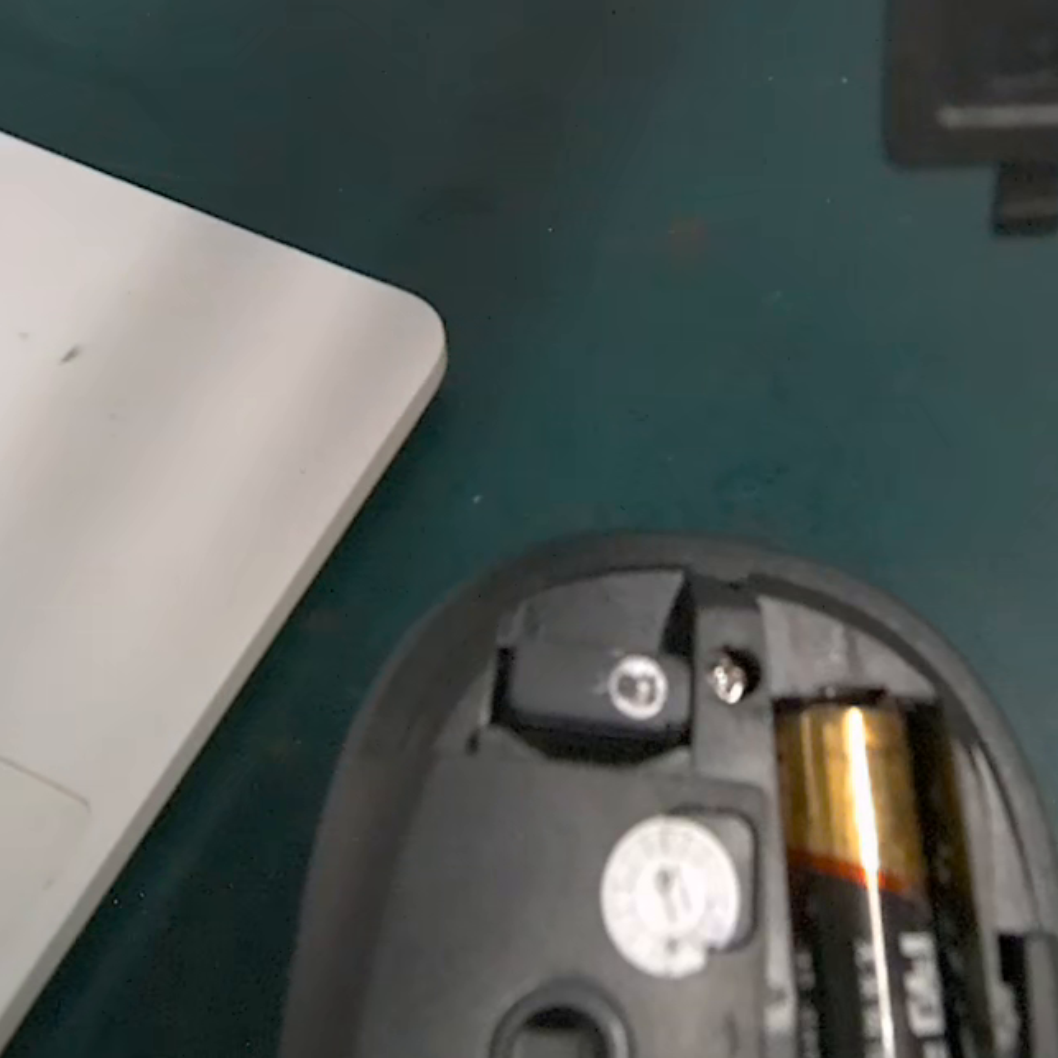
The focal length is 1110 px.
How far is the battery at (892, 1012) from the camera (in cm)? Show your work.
Real size ~ 1.0 cm
Edges: (800, 1020), (951, 1007)
Size in pixels = sqrt((951 - 800)**2 + (1020 - 1007)**2) = 152 px
Depth = focal length * real size / size in pixels = 1110 * 1.0 / 152 = 7.3 cm
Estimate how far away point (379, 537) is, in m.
0.17
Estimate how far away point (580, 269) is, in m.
0.20
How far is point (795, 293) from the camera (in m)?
0.20
